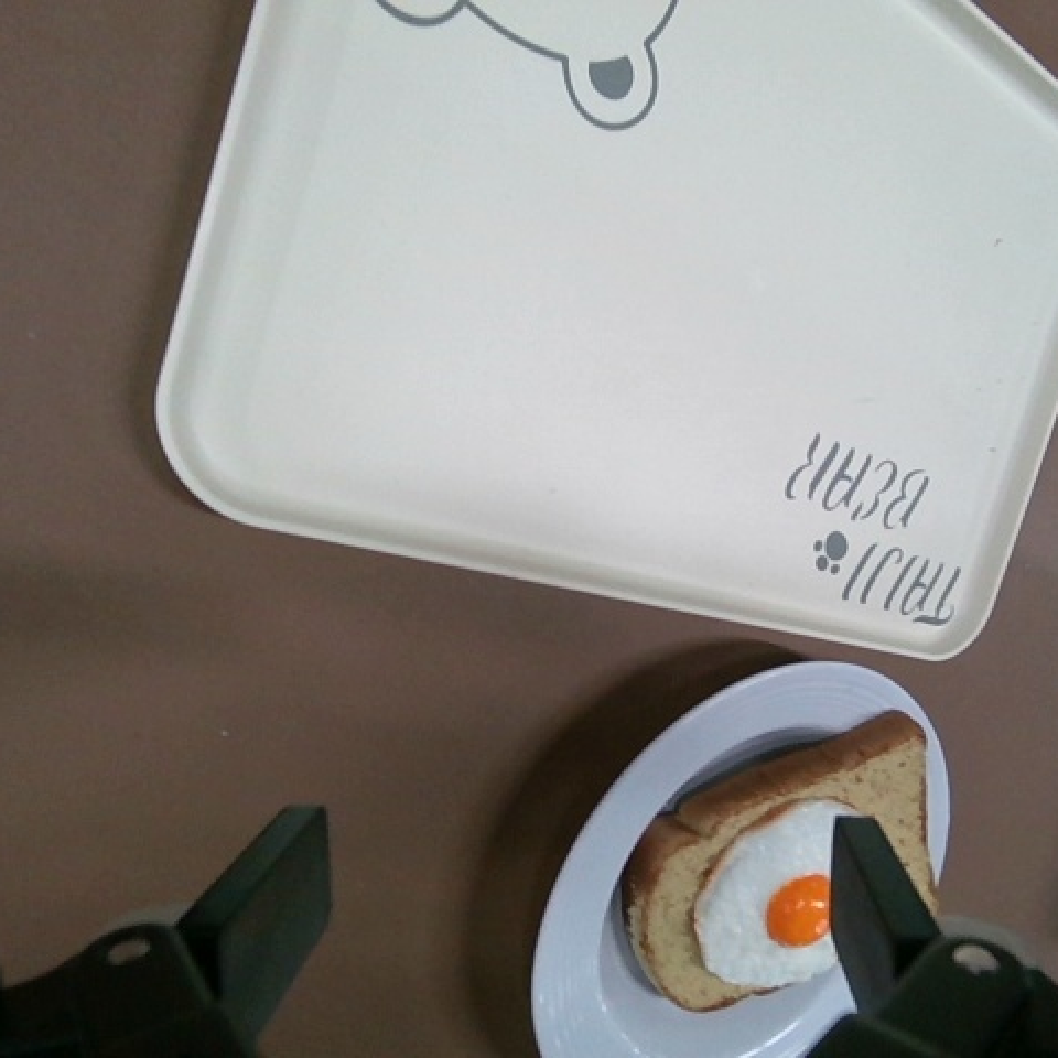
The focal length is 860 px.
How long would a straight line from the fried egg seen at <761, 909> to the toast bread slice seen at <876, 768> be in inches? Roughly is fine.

3 inches

